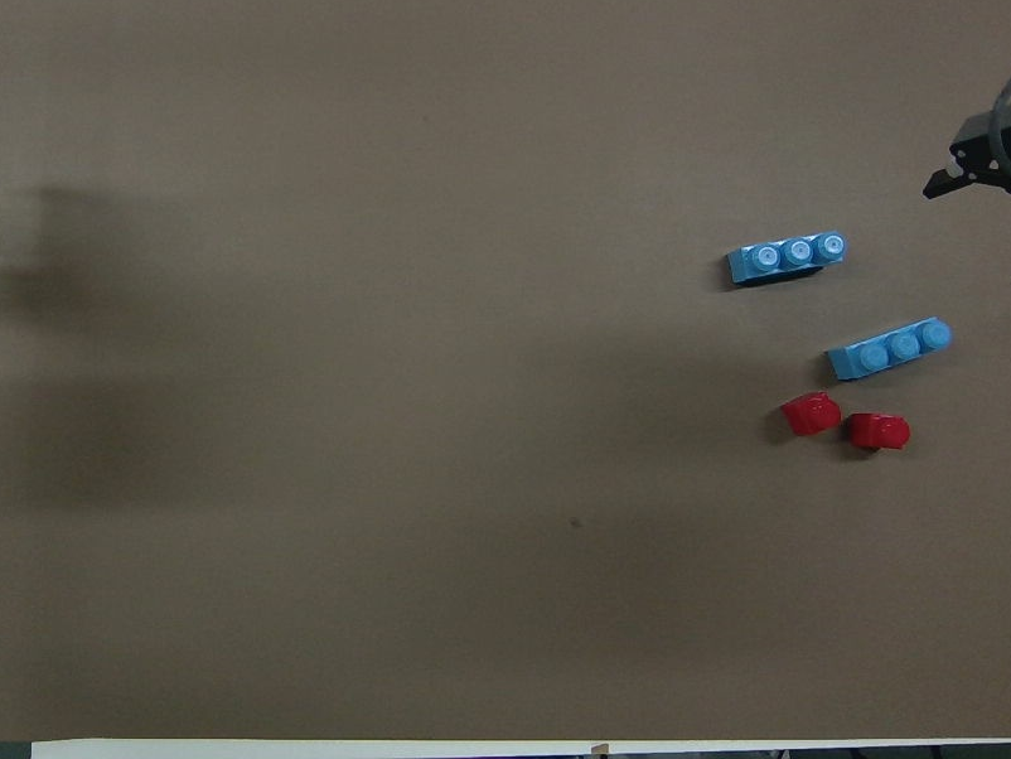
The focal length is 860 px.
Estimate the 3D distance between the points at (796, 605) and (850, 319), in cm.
28.1
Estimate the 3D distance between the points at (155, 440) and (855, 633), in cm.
69.4
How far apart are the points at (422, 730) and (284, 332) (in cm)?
40.0
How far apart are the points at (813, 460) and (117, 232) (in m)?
0.73
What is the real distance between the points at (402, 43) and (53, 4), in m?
0.36
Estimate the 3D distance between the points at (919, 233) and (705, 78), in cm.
26.5
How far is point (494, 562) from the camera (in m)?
0.83
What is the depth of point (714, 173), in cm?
87.5
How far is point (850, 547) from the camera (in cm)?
83.6
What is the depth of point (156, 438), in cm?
84.3
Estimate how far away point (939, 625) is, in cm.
81.9
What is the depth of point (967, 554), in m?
0.83
